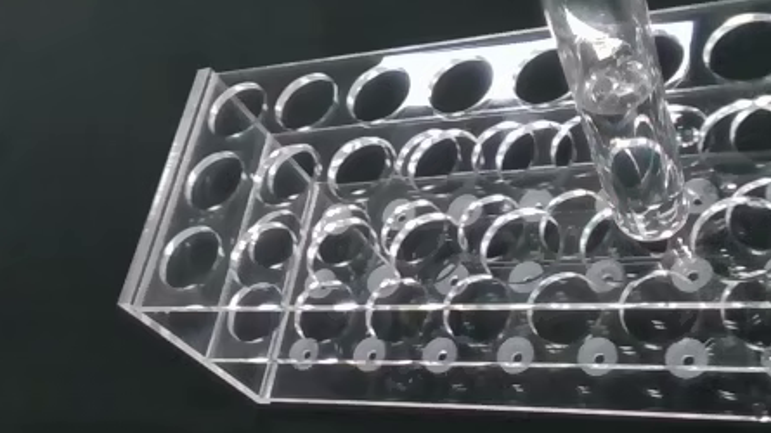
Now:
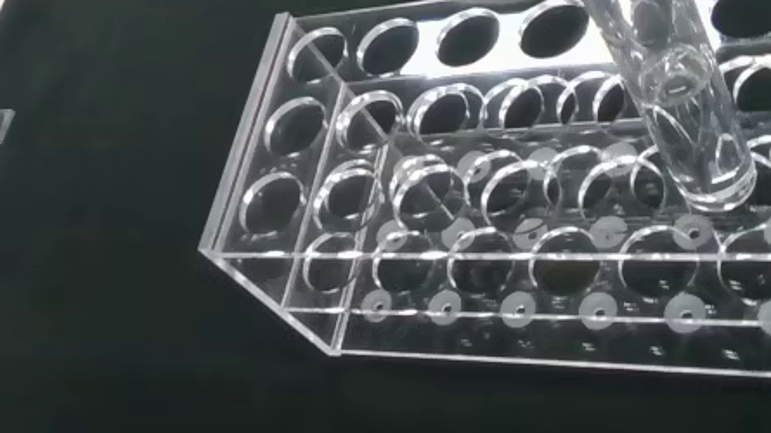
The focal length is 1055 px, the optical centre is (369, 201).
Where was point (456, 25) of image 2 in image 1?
[370, 79]
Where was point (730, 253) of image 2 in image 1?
[630, 301]
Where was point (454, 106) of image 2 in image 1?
[374, 156]
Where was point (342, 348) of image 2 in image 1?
[271, 397]
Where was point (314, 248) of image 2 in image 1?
[237, 300]
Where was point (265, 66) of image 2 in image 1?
[187, 121]
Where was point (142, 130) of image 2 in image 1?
[80, 180]
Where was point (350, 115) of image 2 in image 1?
[273, 166]
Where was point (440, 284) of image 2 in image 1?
[364, 332]
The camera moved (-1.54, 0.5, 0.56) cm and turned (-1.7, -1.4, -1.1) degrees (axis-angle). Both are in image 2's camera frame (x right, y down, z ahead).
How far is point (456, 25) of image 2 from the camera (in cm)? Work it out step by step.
In image 1: (370, 79)
Lens distortion: small
With the camera's turn undone = (370, 79) rotated by (1.7, 1.4, 1.1) degrees = (398, 47)
Disparity in x = 398 - 456 = -58 px
Pixels from centre = 398 - 369 = 29 px
Depth = (focal length * move right - pixels from centre * move ahead) / disparity = (1055 * (-1.54) - 29 * 0.56) / (-58) = (-1624.7 - 16.24) / (-58) = -1640.94 / (-58) = 28.3 cm
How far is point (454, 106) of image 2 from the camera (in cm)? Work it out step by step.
In image 1: (374, 156)
Lens distortion: small
With the camera's turn undone = (374, 156) rotated by (1.7, 1.4, 1.1) degrees = (401, 125)
Disparity in x = 401 - 454 = -53 px
Pixels from centre = 401 - 369 = 32 px
Depth = (focal length * move right - pixels from centre * move ahead) / disparity = (1055 * (-1.54) - 32 * 0.56) / (-53) = (-1624.7 - 17.92) / (-53) = -1642.62 / (-53) = 31.0 cm
